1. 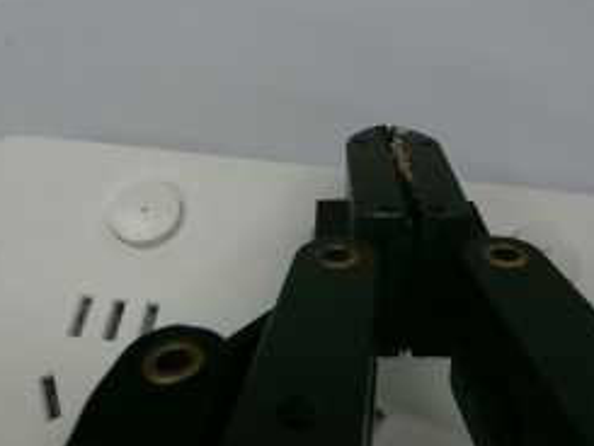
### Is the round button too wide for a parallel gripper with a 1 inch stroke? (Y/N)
N

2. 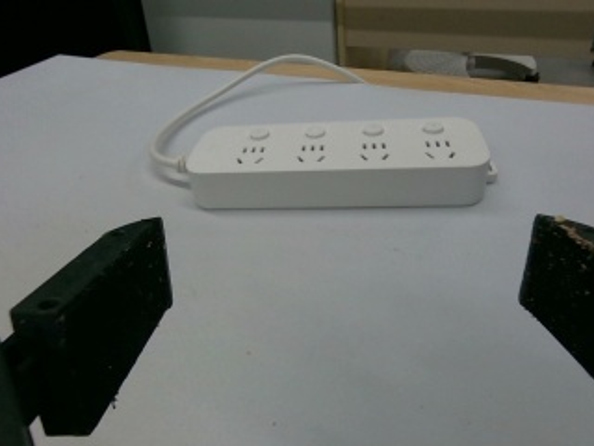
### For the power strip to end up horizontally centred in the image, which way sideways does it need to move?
left

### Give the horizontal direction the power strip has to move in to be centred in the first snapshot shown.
right

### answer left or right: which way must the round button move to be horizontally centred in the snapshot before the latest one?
right

